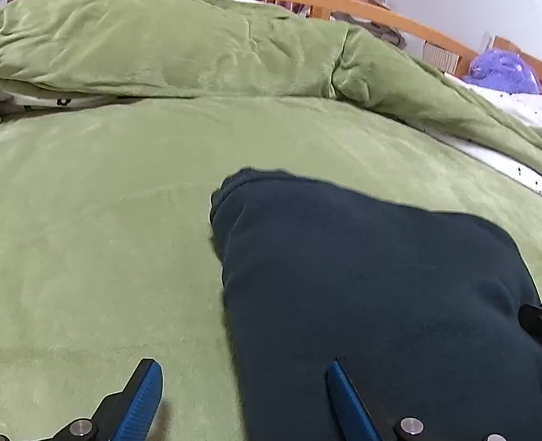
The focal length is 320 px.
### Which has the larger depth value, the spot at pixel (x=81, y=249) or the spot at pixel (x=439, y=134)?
spot at pixel (x=439, y=134)

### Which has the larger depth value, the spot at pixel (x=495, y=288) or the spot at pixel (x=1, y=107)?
spot at pixel (x=1, y=107)

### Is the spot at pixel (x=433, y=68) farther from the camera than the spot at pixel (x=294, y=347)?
Yes.

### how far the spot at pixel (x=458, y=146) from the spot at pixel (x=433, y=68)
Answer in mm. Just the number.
216

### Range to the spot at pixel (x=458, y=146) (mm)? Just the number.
520

